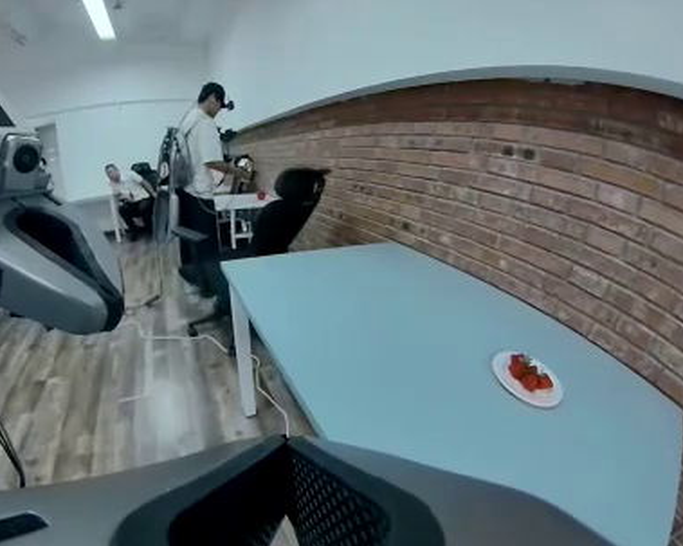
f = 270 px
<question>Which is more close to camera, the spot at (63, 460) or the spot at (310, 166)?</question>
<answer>The spot at (63, 460).</answer>
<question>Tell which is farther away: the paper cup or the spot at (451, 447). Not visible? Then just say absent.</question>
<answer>absent</answer>
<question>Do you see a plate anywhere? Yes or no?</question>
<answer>Yes.</answer>
